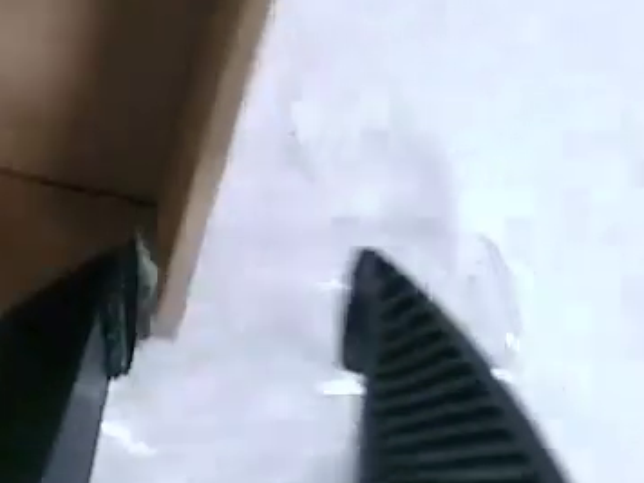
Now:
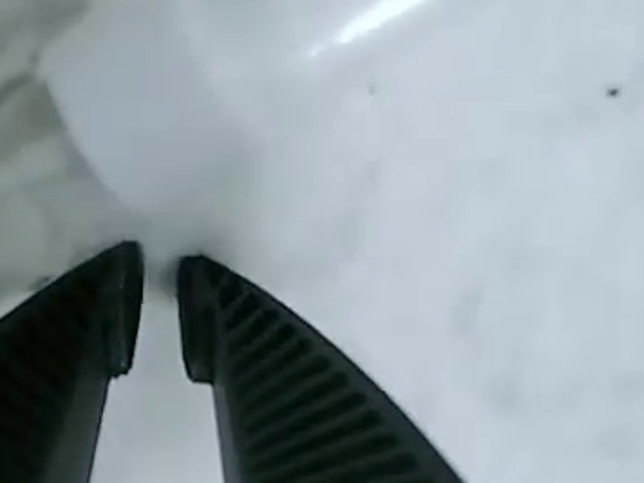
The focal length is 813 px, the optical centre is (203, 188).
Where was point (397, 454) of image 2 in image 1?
on the gripper
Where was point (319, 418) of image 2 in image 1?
on the gripper
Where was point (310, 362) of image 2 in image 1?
on the gripper
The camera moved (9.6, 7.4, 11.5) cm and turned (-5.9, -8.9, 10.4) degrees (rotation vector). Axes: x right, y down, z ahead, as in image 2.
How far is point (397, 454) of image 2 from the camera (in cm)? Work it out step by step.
In image 1: it moves with the camera, so can't triangulate
Depth ≈ 9.2 cm
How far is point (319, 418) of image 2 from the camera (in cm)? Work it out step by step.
In image 1: it moves with the camera, so can't triangulate
Depth ≈ 9.7 cm
